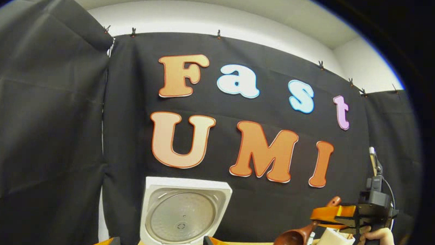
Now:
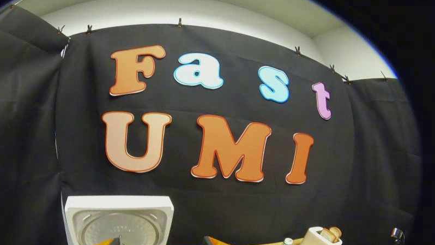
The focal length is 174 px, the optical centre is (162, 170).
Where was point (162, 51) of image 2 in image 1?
[206, 60]
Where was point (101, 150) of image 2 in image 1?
[145, 147]
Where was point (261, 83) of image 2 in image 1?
[291, 95]
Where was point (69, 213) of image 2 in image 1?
[150, 190]
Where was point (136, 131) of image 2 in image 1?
[182, 130]
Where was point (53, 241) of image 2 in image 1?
[86, 232]
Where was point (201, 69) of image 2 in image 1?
[240, 80]
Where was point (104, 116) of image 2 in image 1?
[153, 115]
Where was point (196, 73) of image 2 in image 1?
[236, 83]
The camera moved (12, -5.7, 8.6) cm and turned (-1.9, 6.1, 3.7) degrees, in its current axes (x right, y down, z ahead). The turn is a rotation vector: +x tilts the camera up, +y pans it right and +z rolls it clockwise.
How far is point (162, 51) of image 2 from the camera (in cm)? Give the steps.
Same point in image 1: (206, 60)
Lens distortion: too large to triangulate
Estimated depth ≈ 70.1 cm
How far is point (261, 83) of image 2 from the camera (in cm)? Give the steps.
Same point in image 1: (291, 95)
Lens distortion: too large to triangulate
Estimated depth ≈ 68.2 cm
